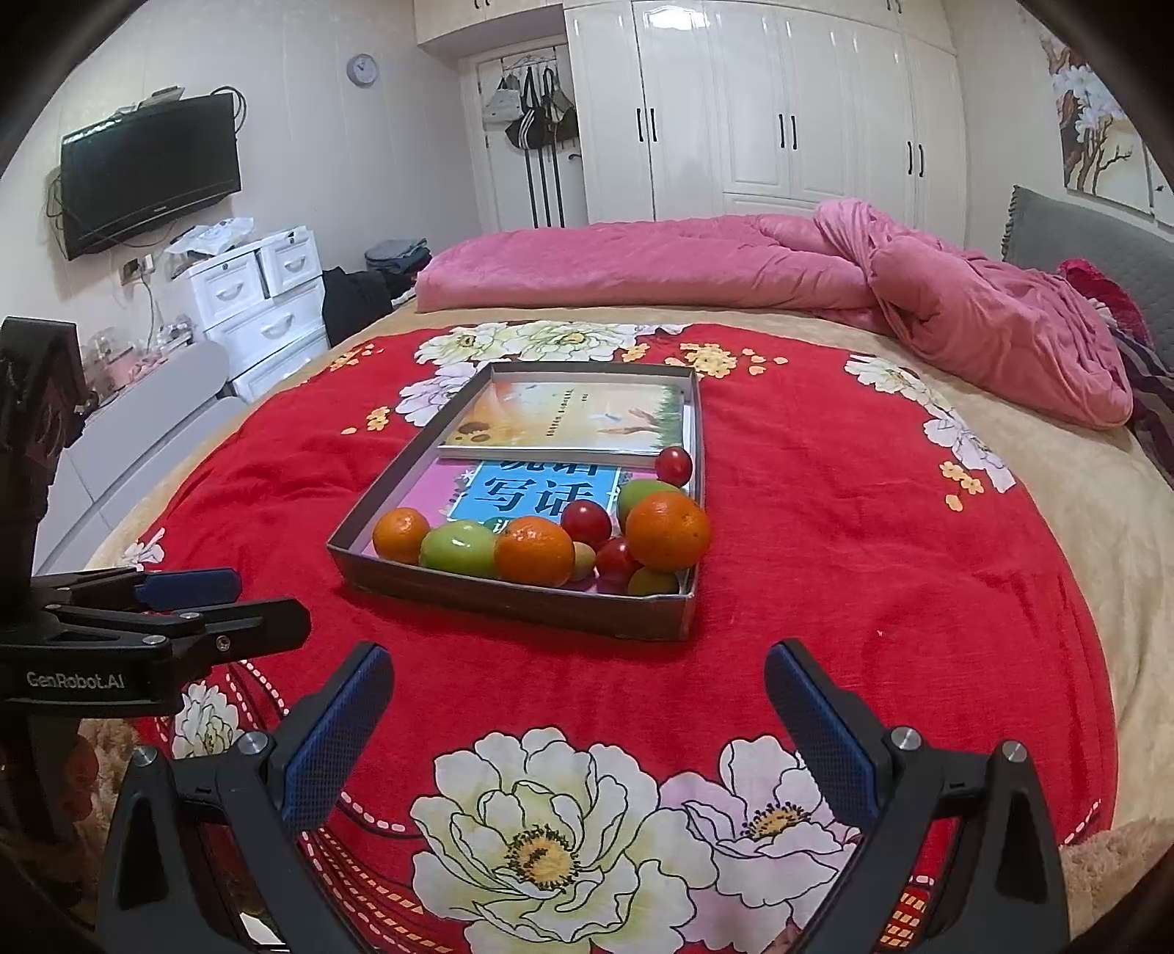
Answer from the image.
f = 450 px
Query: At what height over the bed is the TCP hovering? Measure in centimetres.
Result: The fingertips are 8.9 centimeters off the bed.
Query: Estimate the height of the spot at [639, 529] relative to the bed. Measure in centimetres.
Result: Relative to the bed, the height of the spot at [639, 529] is 5.0 centimeters.
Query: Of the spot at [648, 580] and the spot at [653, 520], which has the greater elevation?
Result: The one that's higher is the spot at [653, 520].
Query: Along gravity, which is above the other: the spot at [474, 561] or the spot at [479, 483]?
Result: Of the spot at [474, 561] and the spot at [479, 483], the spot at [474, 561] is higher.
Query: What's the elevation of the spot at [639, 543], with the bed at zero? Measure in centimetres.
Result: Relative to the bed, the height of the spot at [639, 543] is 4.5 centimeters.
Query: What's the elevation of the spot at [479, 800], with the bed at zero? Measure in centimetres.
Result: Relative to the bed, the height of the spot at [479, 800] is 0.0 centimeters.
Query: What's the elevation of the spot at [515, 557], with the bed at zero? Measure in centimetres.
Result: The spot at [515, 557] is 4.0 centimeters above the bed.
